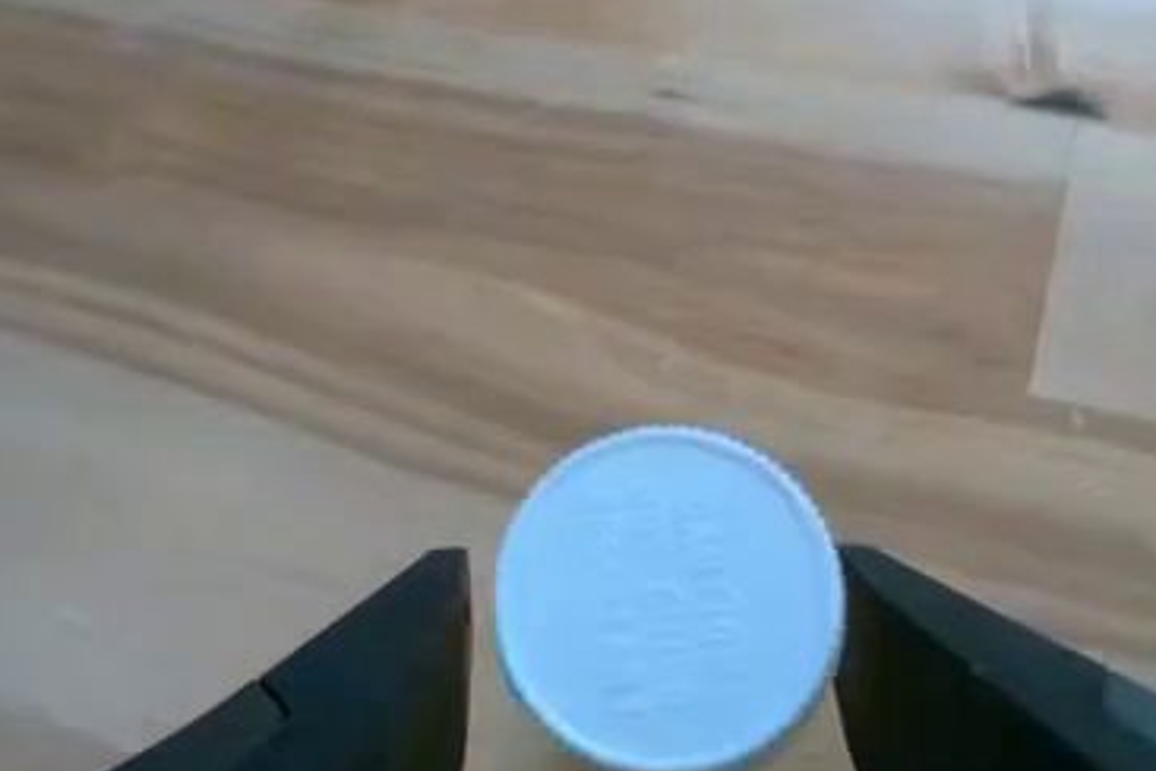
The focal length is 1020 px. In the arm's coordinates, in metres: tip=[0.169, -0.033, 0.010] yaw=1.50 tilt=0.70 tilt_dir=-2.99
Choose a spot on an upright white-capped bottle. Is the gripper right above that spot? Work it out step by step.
Upright white-capped bottle: pixel (664, 601)
Going straight down, the gripper lands at: (664, 582)
Error right in the image ~ 0.002 m
Error up in the image ~ -0.006 m
Image right, in the arm's axes = (cos(yaw), sin(yaw)) = (cos(1.50), sin(1.50)) = (0.071, 0.997)
Image up, in the arm's axes = (-sin(yaw), cos(yaw)) = (-0.997, 0.071)
Move = error right * image right + error up * image up = 0.002 * (0.071, 0.997) + (-0.006) * (-0.997, 0.071) = (0.006, 0.002) m
Goal = tip + move = (0.169, -0.033) + (0.006, 0.002) = (0.175, -0.031) m
Length of the move = sqrt(0.006**2 + 0.002**2) = 0.006 m
Lined up (within 0.02 m)? 0.006 < 0.02, so yes
